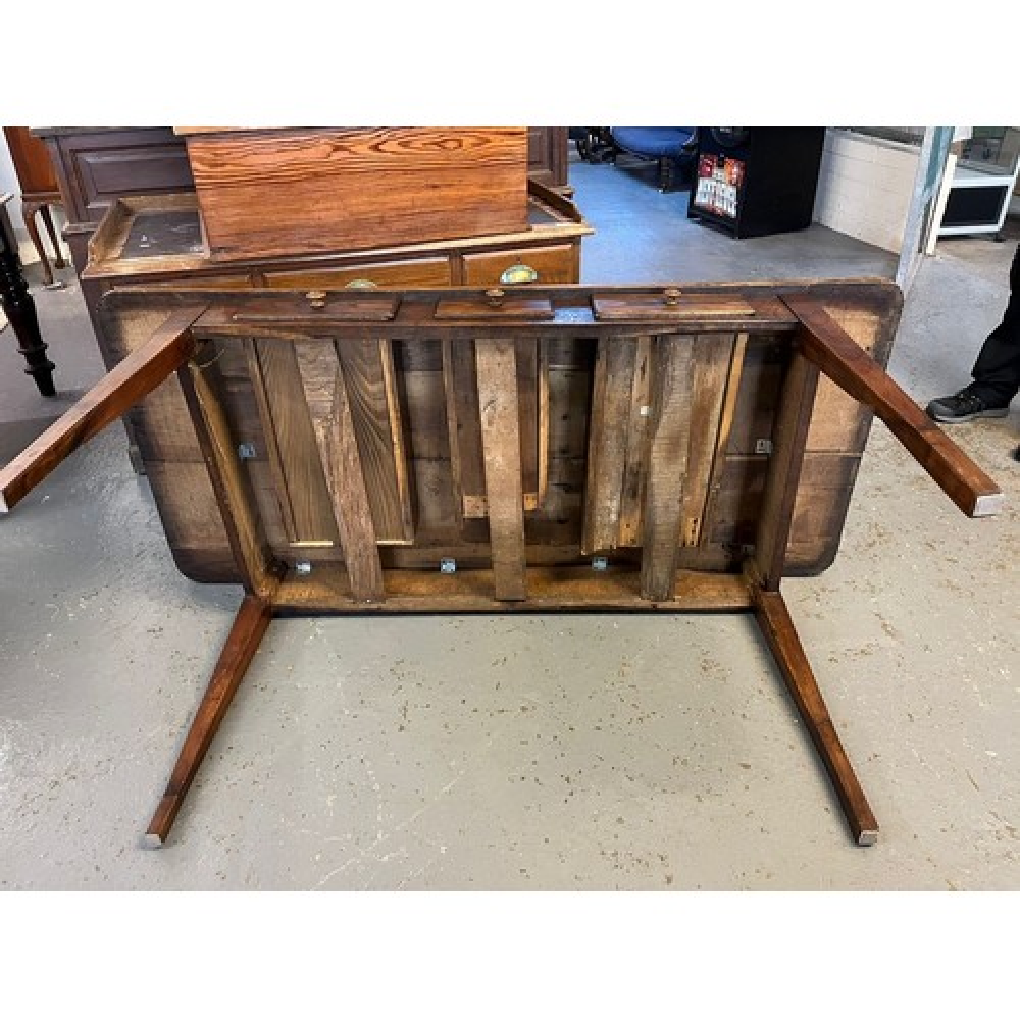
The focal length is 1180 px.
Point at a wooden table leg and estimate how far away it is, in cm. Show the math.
Location: (814, 710)
Edges: (753, 584), (872, 843)
Size in the image = sqrt((872 - 753)^2 + (843 - 584)^2) = 285 px
True size ≈ 53.3 cm
Distance from the camera = focal length * true size / size in the image = 1180 * 53.3 / 285 = 220.7 cm
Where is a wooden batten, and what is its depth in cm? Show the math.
Location: (666, 466)
Edges: (655, 600), (676, 337)
Size in the image = sqrt((676 - 655)^2 + (600 - 337)^2) = 264 px
True size ≈ 49.4 cm
Distance from the camera = focal length * true size / size in the image = 1180 * 49.4 / 264 = 220.8 cm
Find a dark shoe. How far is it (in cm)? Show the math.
Location: (963, 409)
Edges: (925, 409), (1008, 406)
Size in the image = sqrt((1008 - 925)^2 + (409 - 406)^2) = 83 px
True size ≈ 22.5 cm
Distance from the camera = focal length * true size / size in the image = 1180 * 22.5 / 83 = 319.9 cm
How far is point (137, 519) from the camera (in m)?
2.800
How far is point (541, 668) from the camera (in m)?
2.337
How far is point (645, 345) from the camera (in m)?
2.125
